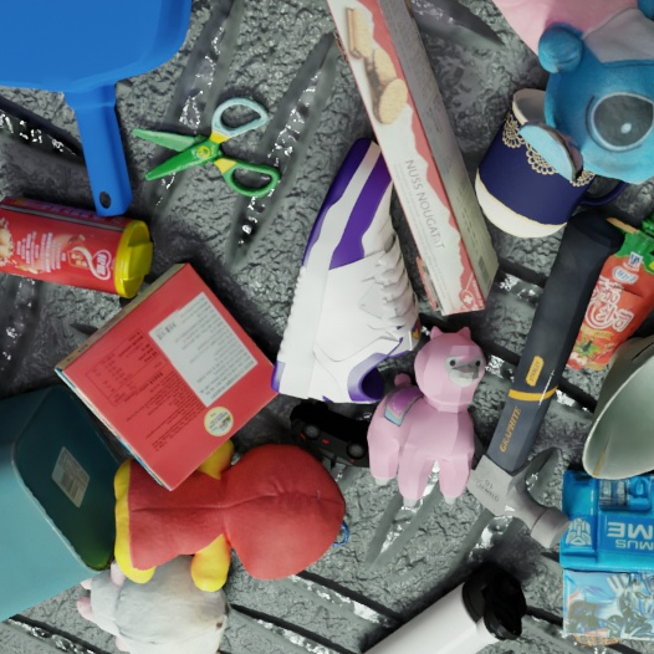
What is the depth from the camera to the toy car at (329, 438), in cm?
106.0
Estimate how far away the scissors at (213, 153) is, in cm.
93.1
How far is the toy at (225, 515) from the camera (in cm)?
106.5
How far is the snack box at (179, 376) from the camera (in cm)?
99.8
